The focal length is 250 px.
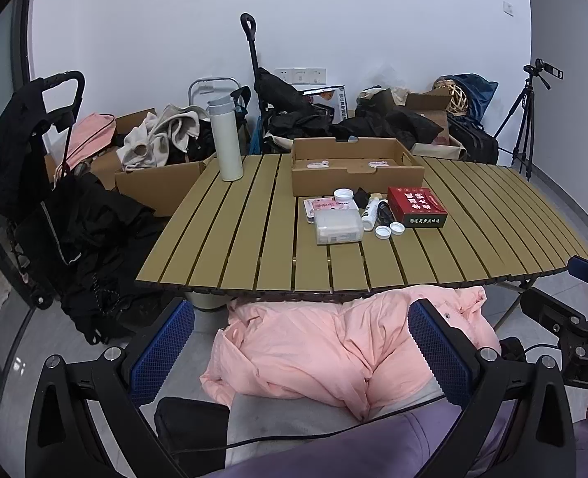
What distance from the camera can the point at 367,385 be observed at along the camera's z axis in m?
0.267

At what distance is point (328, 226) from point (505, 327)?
91.1cm

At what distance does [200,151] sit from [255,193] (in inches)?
13.74

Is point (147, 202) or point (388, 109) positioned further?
point (388, 109)

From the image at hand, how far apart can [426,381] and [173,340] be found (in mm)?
276

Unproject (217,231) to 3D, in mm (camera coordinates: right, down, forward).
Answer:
(-153, -14, 490)

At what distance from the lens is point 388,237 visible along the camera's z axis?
45.3 cm

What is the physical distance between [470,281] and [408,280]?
0.404 ft

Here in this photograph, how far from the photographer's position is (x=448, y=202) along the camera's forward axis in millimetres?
533

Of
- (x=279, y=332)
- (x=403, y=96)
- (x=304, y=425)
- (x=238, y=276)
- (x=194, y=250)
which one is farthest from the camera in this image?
(x=403, y=96)

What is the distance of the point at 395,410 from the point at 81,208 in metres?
0.913

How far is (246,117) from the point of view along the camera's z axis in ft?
3.854

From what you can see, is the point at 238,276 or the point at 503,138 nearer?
the point at 238,276

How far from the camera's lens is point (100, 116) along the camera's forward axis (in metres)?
0.956

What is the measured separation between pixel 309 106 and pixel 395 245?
791 millimetres

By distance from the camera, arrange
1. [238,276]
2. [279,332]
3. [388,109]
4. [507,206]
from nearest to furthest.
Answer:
1. [279,332]
2. [238,276]
3. [507,206]
4. [388,109]

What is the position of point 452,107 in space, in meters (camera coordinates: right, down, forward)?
(0.785, -0.643, 0.950)

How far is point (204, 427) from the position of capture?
23.4 centimetres

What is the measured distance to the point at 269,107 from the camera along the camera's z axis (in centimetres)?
97.6

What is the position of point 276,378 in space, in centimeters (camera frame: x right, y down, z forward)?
(-2.0, 15.2, 24.5)

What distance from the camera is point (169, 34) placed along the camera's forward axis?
0.877 metres

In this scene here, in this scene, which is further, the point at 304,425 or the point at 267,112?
the point at 267,112

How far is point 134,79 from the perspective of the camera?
1.016 meters
